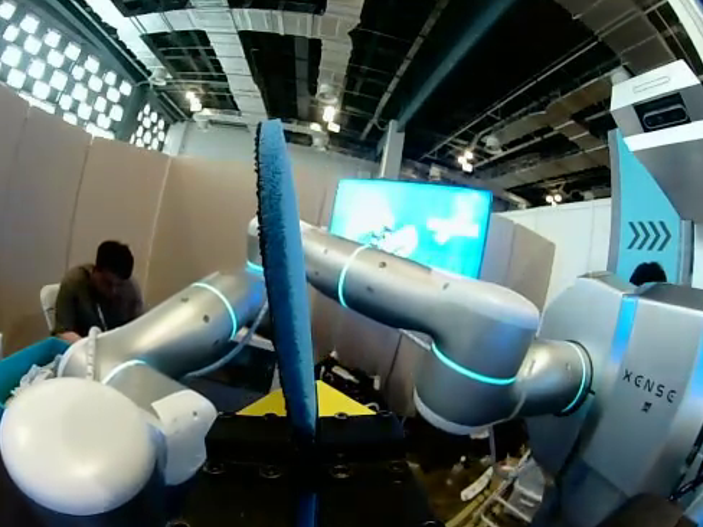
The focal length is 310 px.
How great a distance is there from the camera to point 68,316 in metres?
0.99

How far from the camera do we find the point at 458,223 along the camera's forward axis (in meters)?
1.64

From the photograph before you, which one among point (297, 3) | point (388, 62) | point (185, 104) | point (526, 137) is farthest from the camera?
point (185, 104)

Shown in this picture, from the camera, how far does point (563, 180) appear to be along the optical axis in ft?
19.44

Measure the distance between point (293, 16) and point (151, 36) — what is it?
295.6 centimetres

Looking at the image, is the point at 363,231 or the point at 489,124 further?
the point at 489,124

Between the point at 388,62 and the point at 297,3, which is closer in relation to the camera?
the point at 297,3

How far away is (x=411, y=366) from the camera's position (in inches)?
85.90

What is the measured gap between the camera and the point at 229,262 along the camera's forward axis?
7.476 ft

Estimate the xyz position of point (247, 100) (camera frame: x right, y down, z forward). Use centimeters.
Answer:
(-220.7, -367.0, 579.2)

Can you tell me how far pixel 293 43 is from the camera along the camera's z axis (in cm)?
433.7

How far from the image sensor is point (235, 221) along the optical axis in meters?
2.28

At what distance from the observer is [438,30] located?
348.6 centimetres

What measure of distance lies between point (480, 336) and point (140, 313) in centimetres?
174.7

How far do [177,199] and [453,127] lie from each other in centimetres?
584.5

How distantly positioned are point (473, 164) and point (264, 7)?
5867 mm

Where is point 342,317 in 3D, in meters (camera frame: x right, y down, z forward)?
(-0.066, 0.405, 2.263)

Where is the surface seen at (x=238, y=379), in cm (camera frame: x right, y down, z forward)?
(-70.9, 75.1, 175.9)

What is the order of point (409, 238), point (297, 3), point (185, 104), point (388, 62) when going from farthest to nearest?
point (185, 104)
point (388, 62)
point (297, 3)
point (409, 238)

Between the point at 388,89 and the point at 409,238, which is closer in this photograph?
the point at 409,238

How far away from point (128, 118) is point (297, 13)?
4.71 meters

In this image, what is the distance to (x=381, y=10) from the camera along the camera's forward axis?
3333 millimetres

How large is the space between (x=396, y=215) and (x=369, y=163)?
20.358ft
